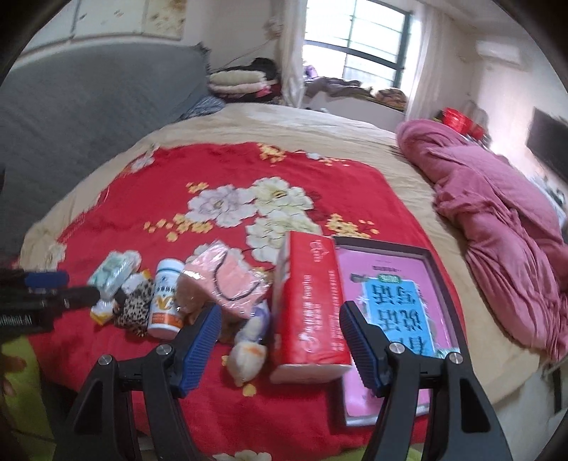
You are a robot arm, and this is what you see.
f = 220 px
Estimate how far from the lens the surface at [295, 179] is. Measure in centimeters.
Roughly 57.0 cm
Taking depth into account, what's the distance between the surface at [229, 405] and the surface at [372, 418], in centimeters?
Roughly 16.7 cm
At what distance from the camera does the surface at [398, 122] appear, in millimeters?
Roughly 2380 mm
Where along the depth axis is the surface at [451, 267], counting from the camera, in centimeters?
Roughly 40.3 cm
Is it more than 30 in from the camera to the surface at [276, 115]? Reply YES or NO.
YES
